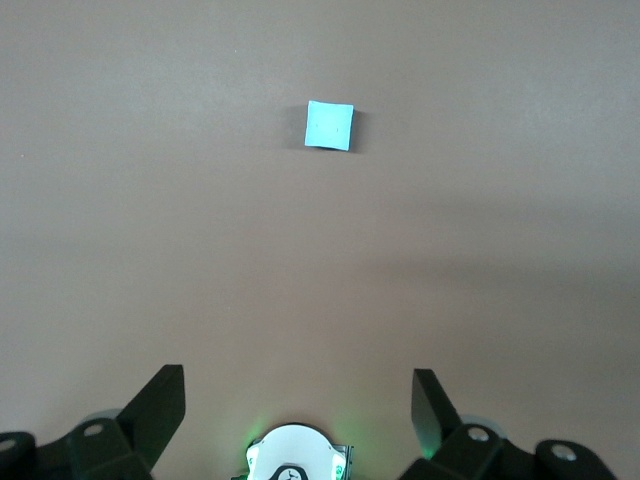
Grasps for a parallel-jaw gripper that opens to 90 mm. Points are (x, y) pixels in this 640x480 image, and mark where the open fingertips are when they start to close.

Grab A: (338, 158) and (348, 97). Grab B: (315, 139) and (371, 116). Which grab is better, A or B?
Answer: A

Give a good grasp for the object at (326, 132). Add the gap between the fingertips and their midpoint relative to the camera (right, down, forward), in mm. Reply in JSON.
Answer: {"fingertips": [[301, 123], [357, 130]], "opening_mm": 80, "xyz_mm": [9, -167, 552]}

